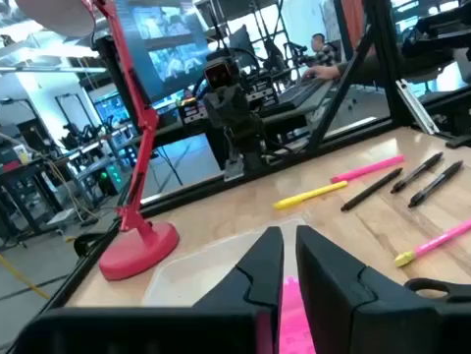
Measured at the fingertips, my distance to the pink pen seen at x=405, y=257 is 29 centimetres.
